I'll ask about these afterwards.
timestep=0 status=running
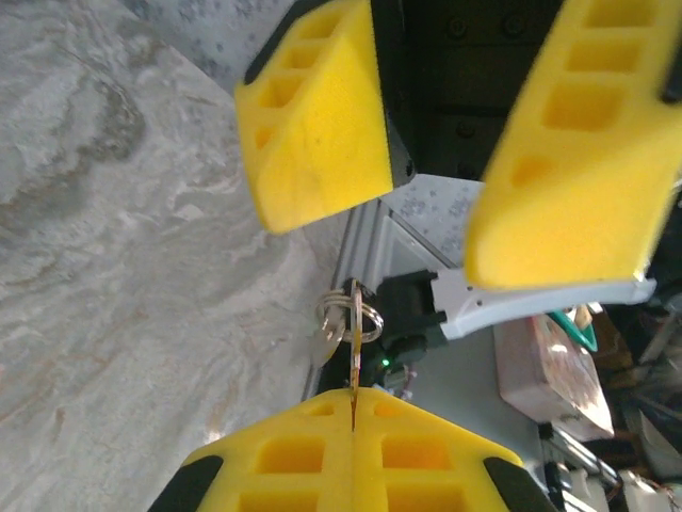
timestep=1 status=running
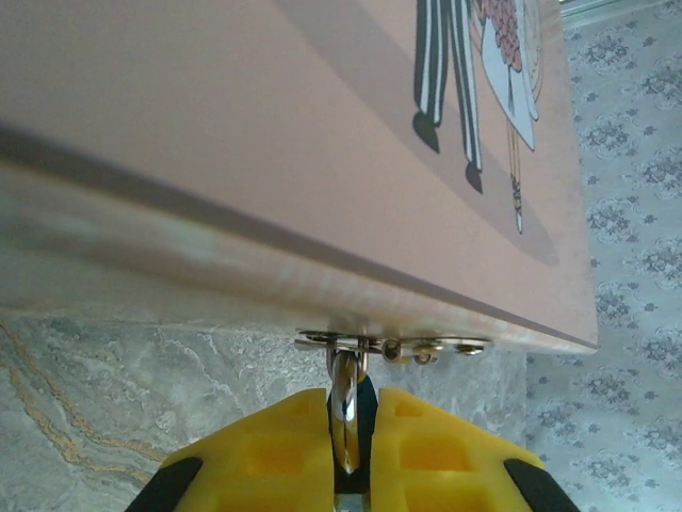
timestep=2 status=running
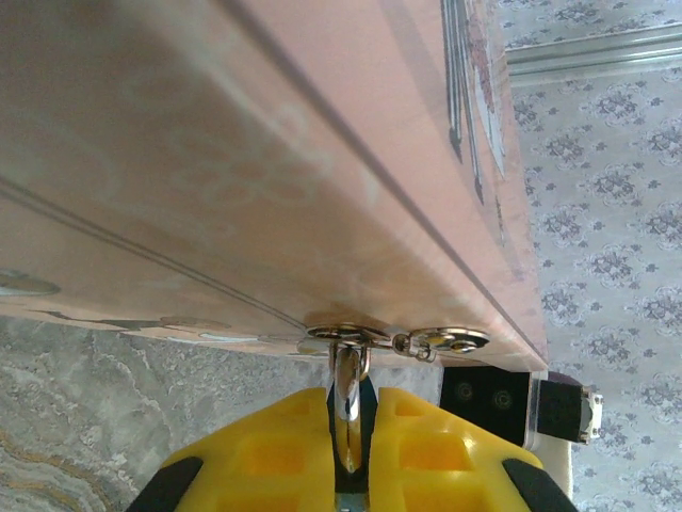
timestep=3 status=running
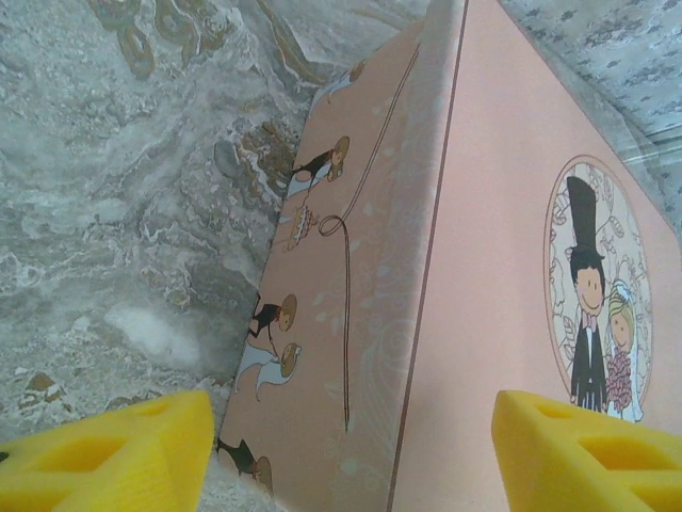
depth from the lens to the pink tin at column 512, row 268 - 5.1 inches
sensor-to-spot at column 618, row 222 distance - 7.7 inches
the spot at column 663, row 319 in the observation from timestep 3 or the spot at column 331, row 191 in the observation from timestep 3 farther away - the spot at column 663, row 319 in the observation from timestep 3
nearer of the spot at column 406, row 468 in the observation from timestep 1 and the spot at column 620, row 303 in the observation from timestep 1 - the spot at column 406, row 468 in the observation from timestep 1
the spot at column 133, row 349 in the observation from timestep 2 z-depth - 5.7 inches
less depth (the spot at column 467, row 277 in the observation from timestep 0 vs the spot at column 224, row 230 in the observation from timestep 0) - the spot at column 467, row 277 in the observation from timestep 0
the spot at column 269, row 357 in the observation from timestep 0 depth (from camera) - 17.7 inches
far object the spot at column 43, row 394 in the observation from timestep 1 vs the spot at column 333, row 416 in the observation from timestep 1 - the spot at column 43, row 394 in the observation from timestep 1
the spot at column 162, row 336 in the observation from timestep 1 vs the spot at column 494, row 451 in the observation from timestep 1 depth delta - 2.7 inches
